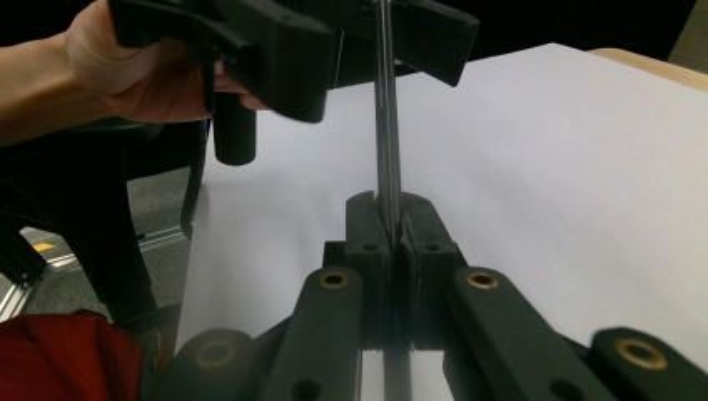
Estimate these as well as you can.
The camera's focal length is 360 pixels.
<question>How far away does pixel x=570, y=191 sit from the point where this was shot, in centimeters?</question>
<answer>roughly 27.0 centimeters</answer>
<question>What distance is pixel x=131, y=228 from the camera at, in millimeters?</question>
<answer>roughly 441 millimeters</answer>
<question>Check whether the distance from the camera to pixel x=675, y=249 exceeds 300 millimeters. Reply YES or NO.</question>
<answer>NO</answer>
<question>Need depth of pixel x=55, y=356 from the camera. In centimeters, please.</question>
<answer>roughly 25.8 centimeters</answer>
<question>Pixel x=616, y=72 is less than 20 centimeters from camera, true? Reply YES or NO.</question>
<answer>NO</answer>
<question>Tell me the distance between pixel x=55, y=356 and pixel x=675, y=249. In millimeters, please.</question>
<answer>roughly 418 millimeters</answer>
